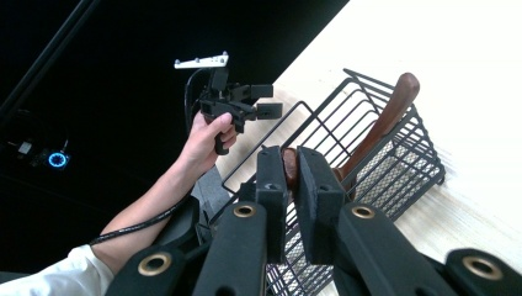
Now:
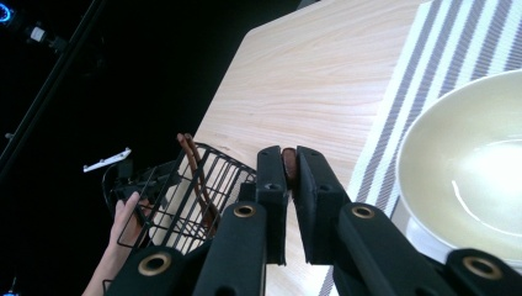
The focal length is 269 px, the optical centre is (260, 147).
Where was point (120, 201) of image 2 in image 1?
[200, 114]
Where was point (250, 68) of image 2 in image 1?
out of view
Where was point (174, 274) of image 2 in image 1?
on the gripper
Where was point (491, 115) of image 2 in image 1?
out of view
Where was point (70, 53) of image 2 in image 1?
out of view
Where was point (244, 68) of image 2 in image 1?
out of view
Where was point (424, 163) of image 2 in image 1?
out of view
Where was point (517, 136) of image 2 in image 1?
out of view
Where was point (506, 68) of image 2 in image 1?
out of view
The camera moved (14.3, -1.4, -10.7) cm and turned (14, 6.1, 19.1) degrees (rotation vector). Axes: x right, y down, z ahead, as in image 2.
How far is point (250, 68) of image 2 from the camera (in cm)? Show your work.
In image 1: out of view, so can't triangulate
Depth by eye ≈ 63.5 cm
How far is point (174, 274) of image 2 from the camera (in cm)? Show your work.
In image 1: it moves with the camera, so can't triangulate
Depth by eye ≈ 5.2 cm
